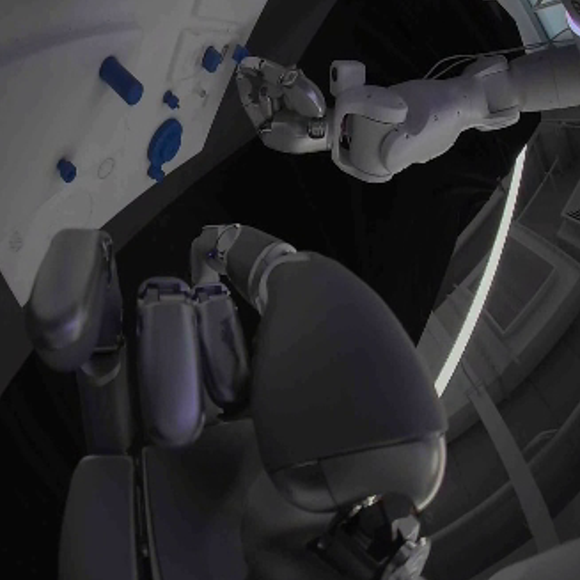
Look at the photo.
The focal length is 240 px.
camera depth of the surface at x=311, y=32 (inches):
20
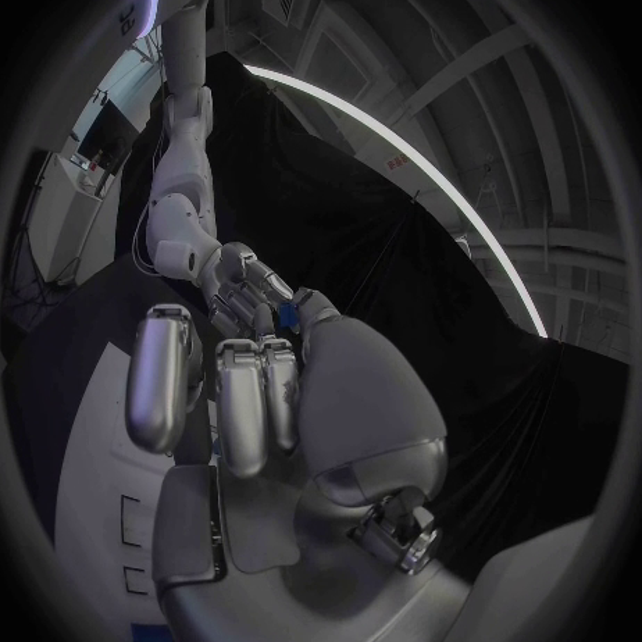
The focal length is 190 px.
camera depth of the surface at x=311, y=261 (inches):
31
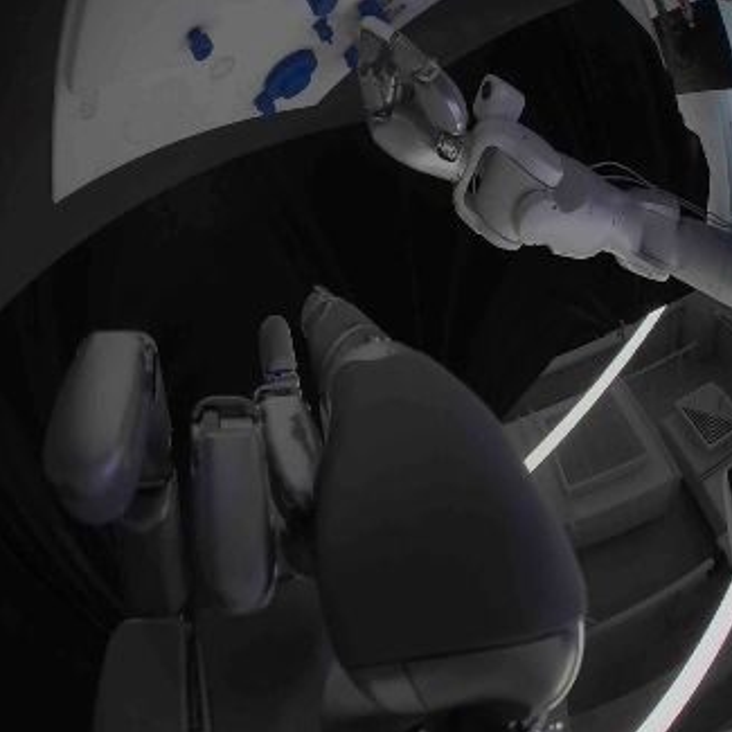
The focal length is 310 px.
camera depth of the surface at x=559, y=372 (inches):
113
